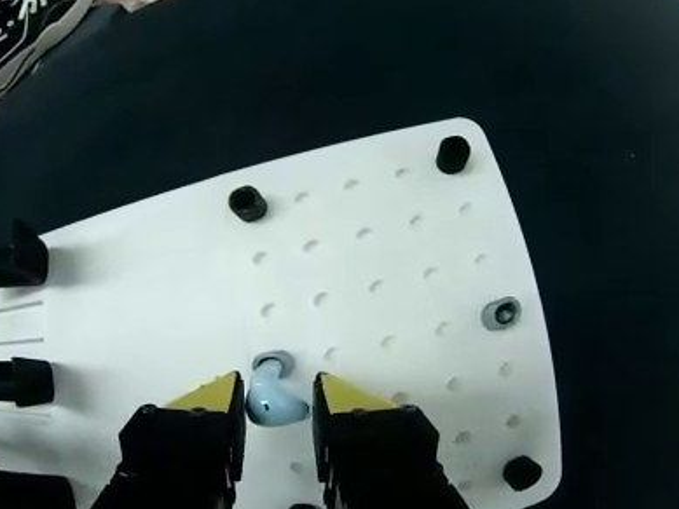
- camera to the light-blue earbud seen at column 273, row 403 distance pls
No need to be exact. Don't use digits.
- Four inches
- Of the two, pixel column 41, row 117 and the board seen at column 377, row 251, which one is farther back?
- Pixel column 41, row 117
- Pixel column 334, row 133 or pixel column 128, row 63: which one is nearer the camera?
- Pixel column 334, row 133
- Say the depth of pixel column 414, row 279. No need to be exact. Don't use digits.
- Five inches
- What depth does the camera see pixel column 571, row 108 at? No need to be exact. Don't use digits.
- Six inches
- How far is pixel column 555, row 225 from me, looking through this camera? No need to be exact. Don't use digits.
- Five inches
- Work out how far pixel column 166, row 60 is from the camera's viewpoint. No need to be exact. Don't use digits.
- Seven inches
